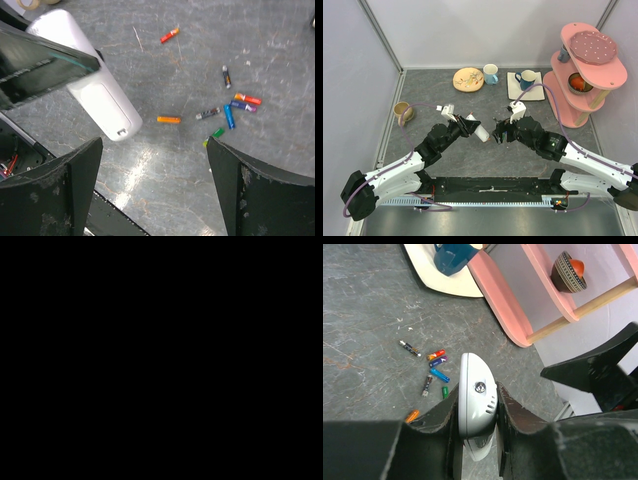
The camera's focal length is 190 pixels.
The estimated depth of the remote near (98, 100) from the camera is nineteen centimetres.
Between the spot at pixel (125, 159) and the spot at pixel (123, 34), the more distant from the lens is the spot at pixel (123, 34).
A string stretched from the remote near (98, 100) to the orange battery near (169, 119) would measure eighteen centimetres.
